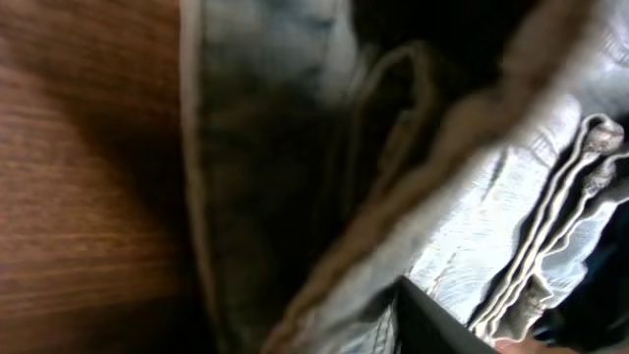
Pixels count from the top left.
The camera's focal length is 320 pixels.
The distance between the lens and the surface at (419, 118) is 92 millimeters.
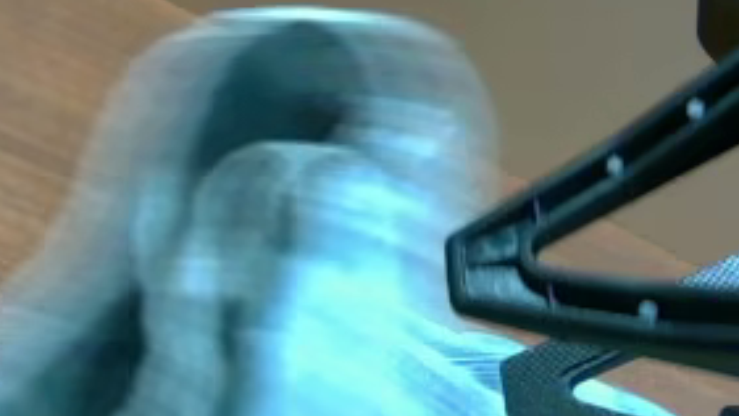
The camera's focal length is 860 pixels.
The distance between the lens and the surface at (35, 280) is 330 millimeters.
